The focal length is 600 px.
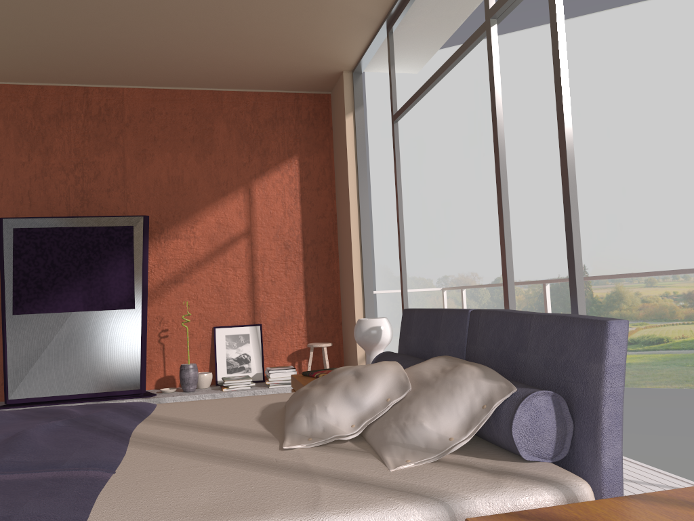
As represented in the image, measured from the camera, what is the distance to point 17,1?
4099mm

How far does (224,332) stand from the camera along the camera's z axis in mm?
5768

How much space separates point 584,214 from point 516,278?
3.17 m

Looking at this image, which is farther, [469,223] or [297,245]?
[469,223]

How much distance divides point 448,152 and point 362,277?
59.4 feet

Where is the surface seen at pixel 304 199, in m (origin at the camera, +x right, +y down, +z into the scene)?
(-0.43, -0.61, 6.06)

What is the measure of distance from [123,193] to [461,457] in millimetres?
4848

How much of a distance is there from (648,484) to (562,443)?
1615 millimetres

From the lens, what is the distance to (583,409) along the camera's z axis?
62.5 inches

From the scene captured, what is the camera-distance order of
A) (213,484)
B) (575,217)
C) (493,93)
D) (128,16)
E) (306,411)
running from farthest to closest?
(128,16) > (493,93) > (575,217) > (306,411) > (213,484)

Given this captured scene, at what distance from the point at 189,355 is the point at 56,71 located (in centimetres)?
282

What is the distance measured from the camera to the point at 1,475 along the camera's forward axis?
1624 mm

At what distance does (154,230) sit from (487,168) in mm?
18031

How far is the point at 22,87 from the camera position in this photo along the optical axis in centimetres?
554

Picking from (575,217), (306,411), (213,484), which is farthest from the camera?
(575,217)

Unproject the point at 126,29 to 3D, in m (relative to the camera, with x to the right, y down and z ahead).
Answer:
(-1.69, -1.76, 4.59)

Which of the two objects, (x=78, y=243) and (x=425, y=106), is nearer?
(x=78, y=243)

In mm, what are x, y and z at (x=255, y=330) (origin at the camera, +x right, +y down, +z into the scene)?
(-892, 674, 5835)

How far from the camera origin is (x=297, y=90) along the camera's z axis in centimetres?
611

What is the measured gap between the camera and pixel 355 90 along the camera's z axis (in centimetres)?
563

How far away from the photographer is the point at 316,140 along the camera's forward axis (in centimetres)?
614

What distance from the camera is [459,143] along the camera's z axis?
2257 centimetres

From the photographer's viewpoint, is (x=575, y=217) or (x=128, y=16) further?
(x=128, y=16)
